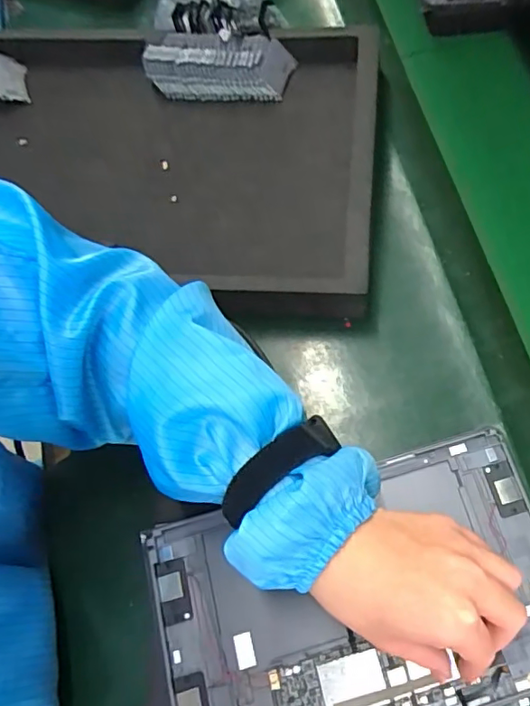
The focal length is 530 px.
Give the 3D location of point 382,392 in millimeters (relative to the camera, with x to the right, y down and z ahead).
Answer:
(96, 34, 409)

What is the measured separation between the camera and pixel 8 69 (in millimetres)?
613

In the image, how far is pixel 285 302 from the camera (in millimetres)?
434

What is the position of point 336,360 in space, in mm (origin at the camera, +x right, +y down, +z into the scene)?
(62, 10, 429)

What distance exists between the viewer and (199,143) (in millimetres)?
544

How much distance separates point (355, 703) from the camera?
11.40 inches

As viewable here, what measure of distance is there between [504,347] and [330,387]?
144 mm

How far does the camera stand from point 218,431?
289 mm

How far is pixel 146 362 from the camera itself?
0.30 m

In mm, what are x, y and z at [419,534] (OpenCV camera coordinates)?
(82, 97, 259)

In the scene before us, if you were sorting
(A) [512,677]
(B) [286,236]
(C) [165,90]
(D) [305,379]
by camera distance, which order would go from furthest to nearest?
(C) [165,90], (B) [286,236], (D) [305,379], (A) [512,677]

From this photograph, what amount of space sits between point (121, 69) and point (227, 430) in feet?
1.52

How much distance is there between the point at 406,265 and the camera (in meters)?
0.46

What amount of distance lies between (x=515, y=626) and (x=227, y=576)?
18.8cm

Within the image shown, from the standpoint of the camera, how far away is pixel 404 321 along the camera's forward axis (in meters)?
0.43

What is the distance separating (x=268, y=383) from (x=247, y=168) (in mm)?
297

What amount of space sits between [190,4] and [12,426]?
0.46m

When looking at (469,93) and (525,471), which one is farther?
(469,93)

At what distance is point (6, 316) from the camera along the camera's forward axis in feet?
0.99

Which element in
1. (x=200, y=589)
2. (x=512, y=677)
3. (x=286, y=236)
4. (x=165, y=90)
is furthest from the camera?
(x=165, y=90)

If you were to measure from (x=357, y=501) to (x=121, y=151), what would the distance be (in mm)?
429

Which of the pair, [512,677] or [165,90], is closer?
[512,677]

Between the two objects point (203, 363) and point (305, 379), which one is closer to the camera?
point (203, 363)
